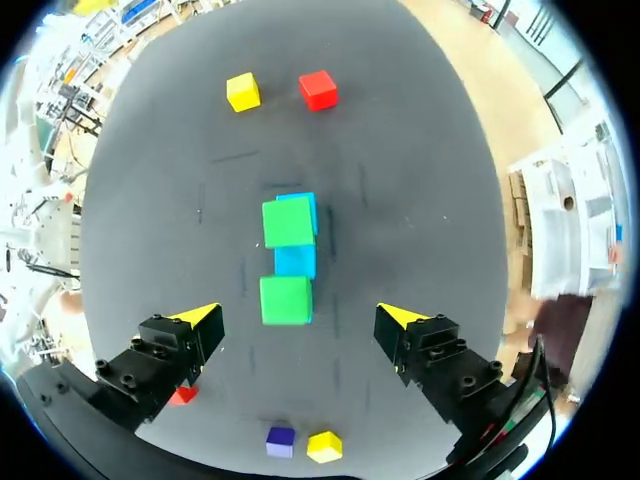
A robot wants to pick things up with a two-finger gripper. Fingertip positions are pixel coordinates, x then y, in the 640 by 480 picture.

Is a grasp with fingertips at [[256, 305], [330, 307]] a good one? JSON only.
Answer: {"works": true}

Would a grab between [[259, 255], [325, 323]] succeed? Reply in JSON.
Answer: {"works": false, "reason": "blocked"}

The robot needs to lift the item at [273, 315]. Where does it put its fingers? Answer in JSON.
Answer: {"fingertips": [[259, 291], [327, 291]]}

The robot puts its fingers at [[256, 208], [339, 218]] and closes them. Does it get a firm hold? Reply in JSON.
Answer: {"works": true}

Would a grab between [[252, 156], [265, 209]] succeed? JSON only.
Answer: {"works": false, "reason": "finger_hits_object"}

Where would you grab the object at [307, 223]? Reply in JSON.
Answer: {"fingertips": [[261, 231], [330, 223]]}

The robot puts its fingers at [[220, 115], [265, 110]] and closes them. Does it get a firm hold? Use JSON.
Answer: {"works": false, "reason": "slips"}

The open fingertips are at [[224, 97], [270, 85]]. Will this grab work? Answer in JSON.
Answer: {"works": true}

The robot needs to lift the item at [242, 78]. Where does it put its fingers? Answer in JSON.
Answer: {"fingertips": [[225, 104], [268, 89]]}

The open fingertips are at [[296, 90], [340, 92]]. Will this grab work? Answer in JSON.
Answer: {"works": true}

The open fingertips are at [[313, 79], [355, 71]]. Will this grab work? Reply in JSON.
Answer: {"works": false, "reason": "slips"}

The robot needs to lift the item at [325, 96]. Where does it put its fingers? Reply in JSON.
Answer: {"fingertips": [[295, 102], [340, 90]]}

